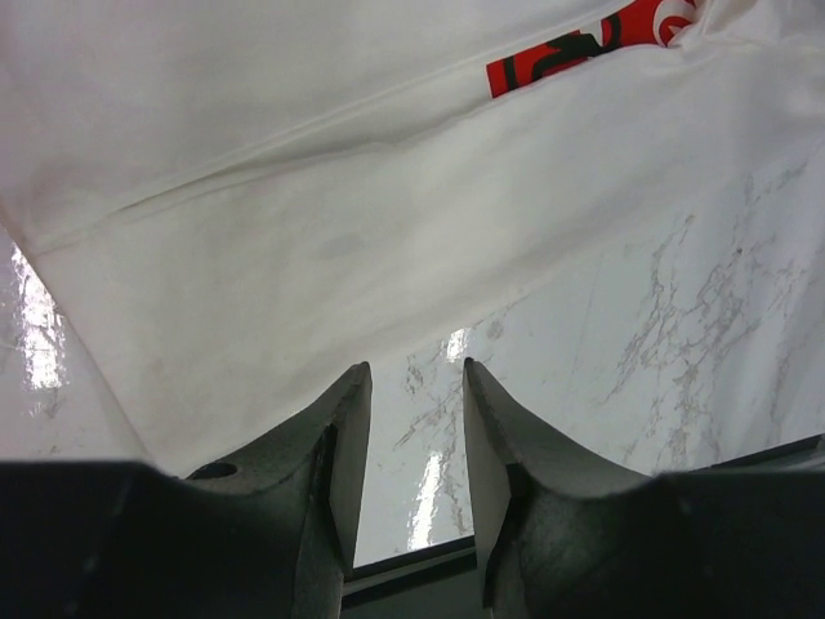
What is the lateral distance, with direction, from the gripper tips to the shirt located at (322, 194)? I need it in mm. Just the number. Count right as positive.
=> -45
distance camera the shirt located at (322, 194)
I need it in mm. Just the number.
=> 242
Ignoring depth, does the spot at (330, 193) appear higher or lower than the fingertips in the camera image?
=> higher
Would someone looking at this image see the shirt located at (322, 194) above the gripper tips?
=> yes
